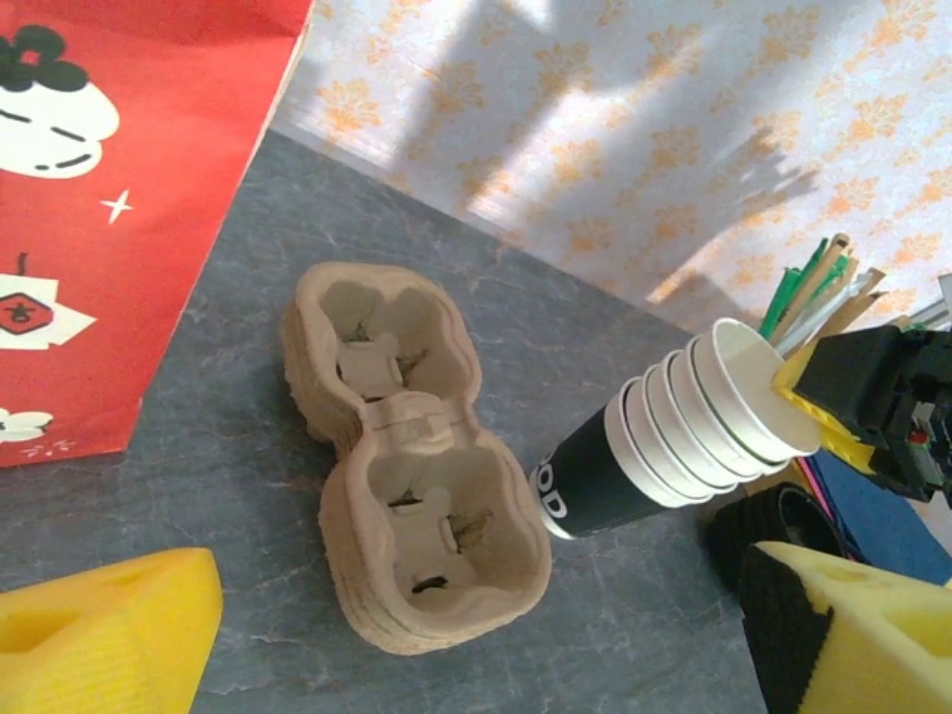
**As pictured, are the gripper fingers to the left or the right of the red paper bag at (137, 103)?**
right

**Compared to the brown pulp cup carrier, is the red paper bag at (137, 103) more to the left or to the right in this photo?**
left

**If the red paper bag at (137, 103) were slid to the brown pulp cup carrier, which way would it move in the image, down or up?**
down

